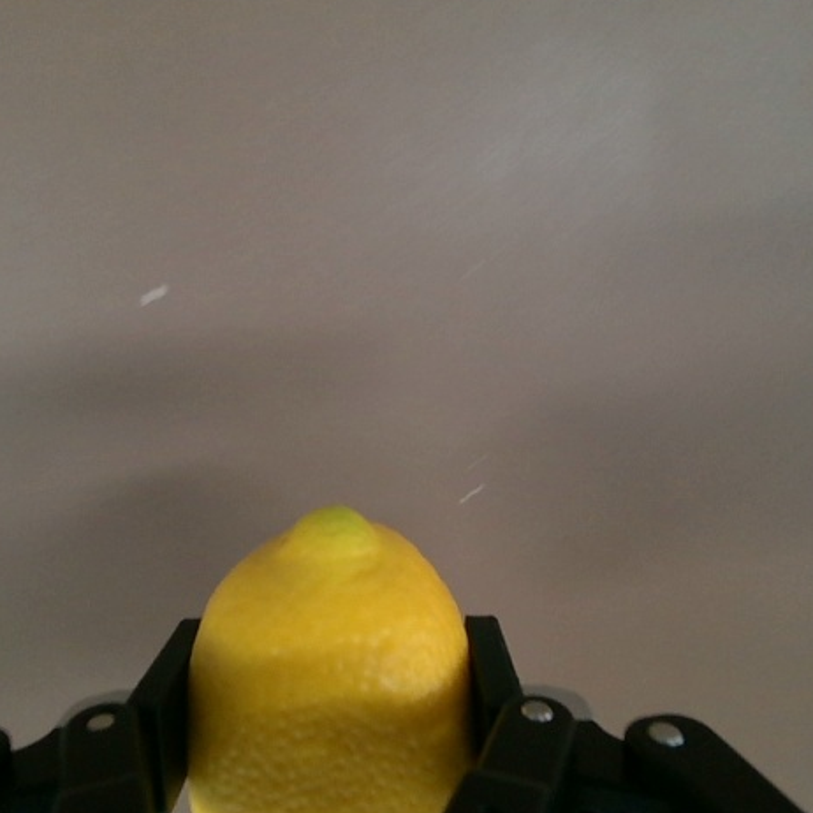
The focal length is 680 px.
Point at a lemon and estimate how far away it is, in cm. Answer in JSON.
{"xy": [329, 660], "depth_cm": 11.4}
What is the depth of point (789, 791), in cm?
34.3
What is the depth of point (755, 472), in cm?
30.7
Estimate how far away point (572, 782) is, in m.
0.102
